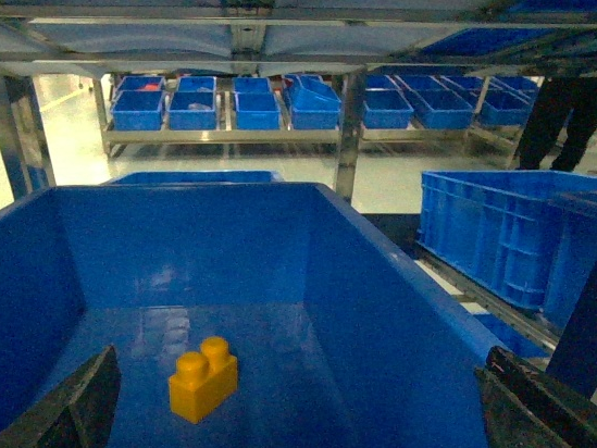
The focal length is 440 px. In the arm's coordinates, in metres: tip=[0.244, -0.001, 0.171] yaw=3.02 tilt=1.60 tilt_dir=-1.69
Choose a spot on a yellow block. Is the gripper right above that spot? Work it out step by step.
Yellow block: pixel (202, 378)
Where the gripper would land: below the picture
Offset right in the picture ≈ -0.057 m
Offset up in the picture ≈ 0.218 m
Picture right, in the arm's axes = (cos(yaw), sin(yaw)) = (cos(3.02), sin(3.02)) = (-0.993, 0.121)
Picture up, in the arm's axes = (-sin(yaw), cos(yaw)) = (-0.121, -0.993)
Move = offset right × picture right + offset up × picture up = -0.057 × (-0.993, 0.121) + 0.218 × (-0.121, -0.993) = (0.030, -0.223) m
Target = tip + move = (0.244, -0.001) + (0.030, -0.223) = (0.274, -0.224) m
Distance to move = √(0.030² + (-0.223)²) = 0.225 m
Lined up (within 0.02 m)? 0.225 ≥ 0.02, so no
